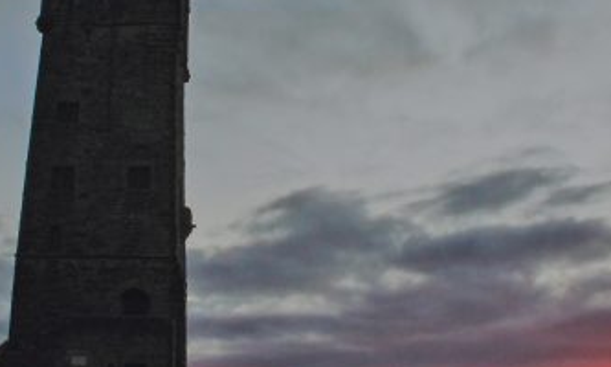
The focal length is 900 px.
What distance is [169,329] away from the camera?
39914 mm

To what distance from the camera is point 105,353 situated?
39556 millimetres

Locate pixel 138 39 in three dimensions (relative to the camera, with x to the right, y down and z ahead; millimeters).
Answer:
(-8431, -7265, 44668)

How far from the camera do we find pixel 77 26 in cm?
4485

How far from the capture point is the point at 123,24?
4479cm

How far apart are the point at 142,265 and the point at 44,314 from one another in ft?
16.2

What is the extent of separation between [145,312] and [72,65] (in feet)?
42.5

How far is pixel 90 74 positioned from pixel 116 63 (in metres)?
1.39

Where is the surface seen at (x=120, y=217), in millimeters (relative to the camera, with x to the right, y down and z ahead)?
(-8834, 1611, 42408)

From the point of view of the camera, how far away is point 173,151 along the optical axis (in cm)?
4348

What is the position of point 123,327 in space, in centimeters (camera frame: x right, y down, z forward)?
(-809, 639, 3977)

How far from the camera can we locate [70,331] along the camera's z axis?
131ft

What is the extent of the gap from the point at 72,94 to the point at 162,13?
6.08 m

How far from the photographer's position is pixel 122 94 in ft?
144

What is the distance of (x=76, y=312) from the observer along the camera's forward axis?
40977 millimetres

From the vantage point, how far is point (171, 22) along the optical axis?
1762 inches

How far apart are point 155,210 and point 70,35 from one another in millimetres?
10182

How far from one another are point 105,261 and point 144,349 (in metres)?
4.82
